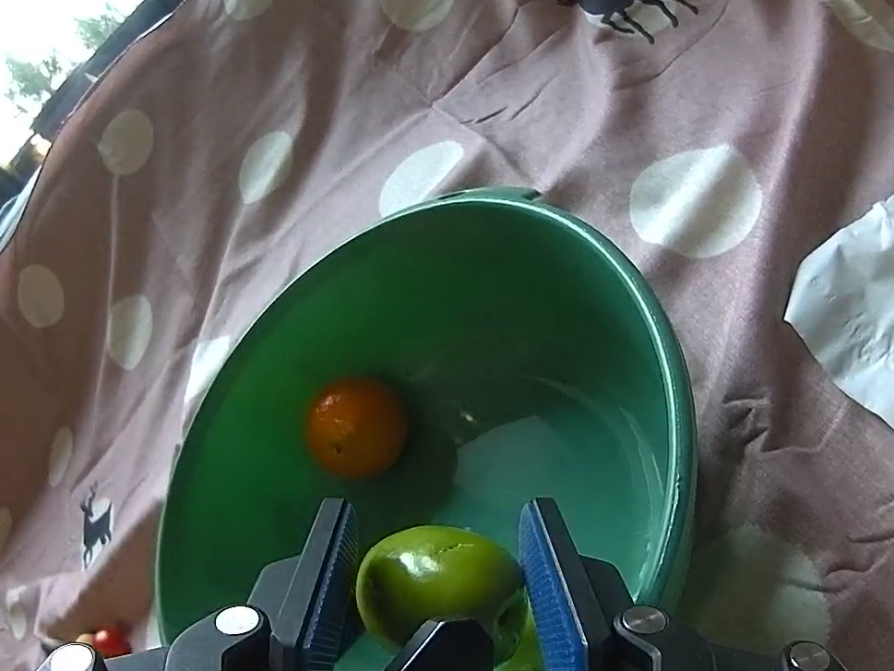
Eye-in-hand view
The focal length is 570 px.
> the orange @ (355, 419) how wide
About 44 millimeters
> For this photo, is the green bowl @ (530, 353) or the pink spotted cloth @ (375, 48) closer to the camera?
The green bowl
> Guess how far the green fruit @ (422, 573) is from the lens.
About 104 millimeters
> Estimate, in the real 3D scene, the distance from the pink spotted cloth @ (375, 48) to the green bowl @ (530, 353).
About 328 millimeters
